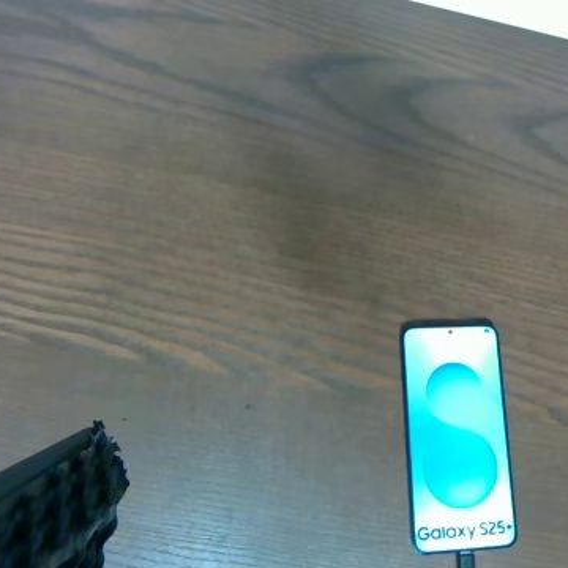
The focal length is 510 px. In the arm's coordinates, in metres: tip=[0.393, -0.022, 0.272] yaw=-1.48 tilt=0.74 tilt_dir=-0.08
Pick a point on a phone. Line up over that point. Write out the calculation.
Phone: pixel (450, 357)
Going straight down, the gripper lands at: (297, 436)
Gap right in the picture: about 0.110 m
Gap up in the picture: about 0.058 m
Picture right, in the arm's axes = (cos(yaw), sin(yaw)) = (cos(-1.48), sin(-1.48)) = (0.091, -0.996)
Picture up, in the arm's axes = (-sin(yaw), cos(yaw)) = (0.996, 0.091)
Move = gap right * picture right + gap up * picture up = 0.110 * (0.091, -0.996) + 0.058 * (0.996, 0.091) = (0.068, -0.104) m
Goal = tip + move = (0.393, -0.022) + (0.068, -0.104) = (0.461, -0.126) m
Distance to move = sqrt(0.068^2 + (-0.104)^2) = 0.124 m
Lined up before moving (within 0.02 m)? 0.124 >= 0.02, so no
